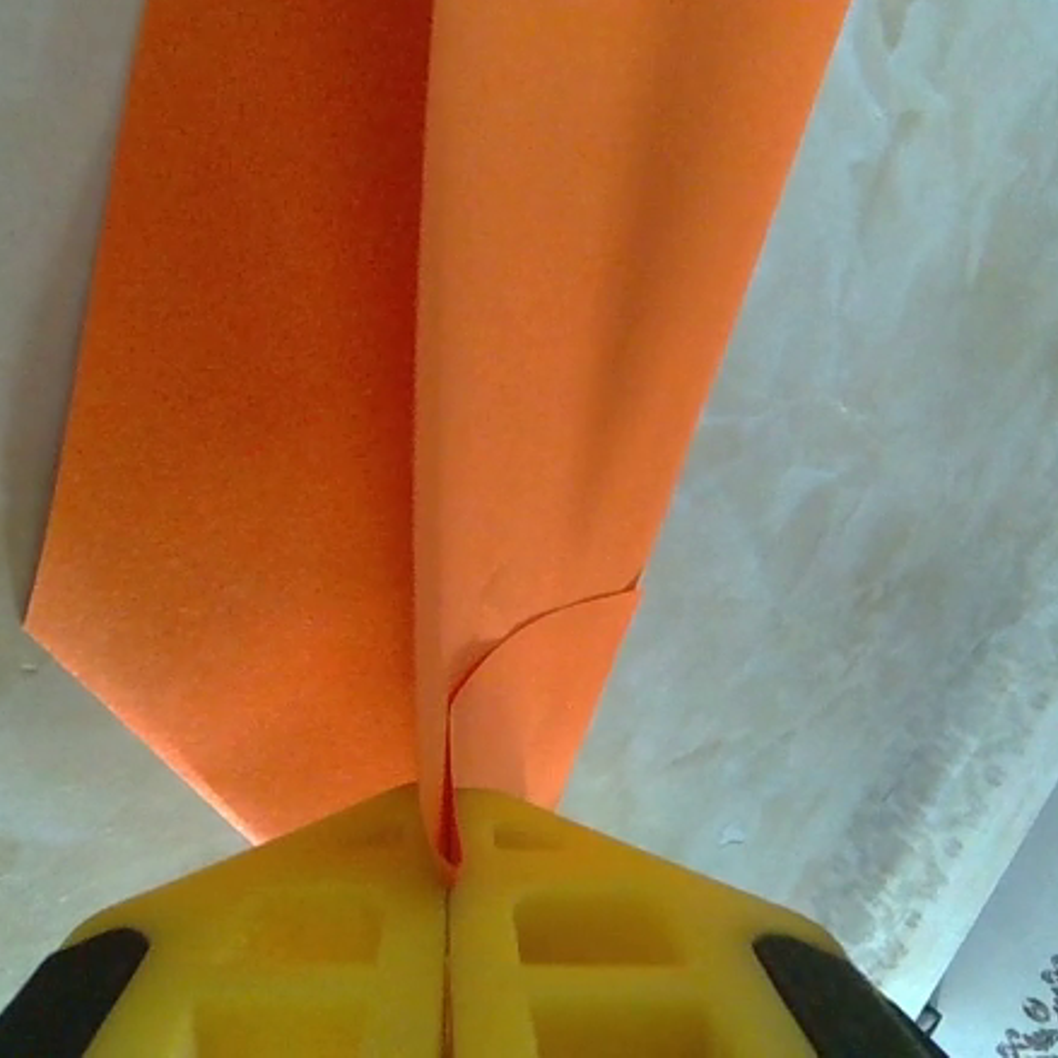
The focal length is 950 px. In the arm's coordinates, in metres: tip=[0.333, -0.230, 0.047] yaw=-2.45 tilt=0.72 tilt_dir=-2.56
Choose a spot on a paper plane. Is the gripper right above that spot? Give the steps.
Paper plane: at (519, 263)
Going straight down, the gripper lands at: (294, 686)
Gap right in the image ~ 0.033 m
Gap up in the image ~ 0.045 m
Image right, in the arm's axes = (cos(yaw), sin(yaw)) = (cos(-2.45), sin(-2.45)) = (-0.770, -0.638)
Image up, in the arm's axes = (-sin(yaw), cos(yaw)) = (0.638, -0.770)
Move = gap right * image right + gap up * image up = 0.033 * (-0.770, -0.638) + 0.045 * (0.638, -0.770) = (0.003, -0.056) m
Target = tip + move = (0.333, -0.230) + (0.003, -0.056) = (0.336, -0.286) m
Length of the move = sqrt(0.003**2 + (-0.056)**2) = 0.056 m
Lined up (within 0.02 m)? 0.056 >= 0.02, so no
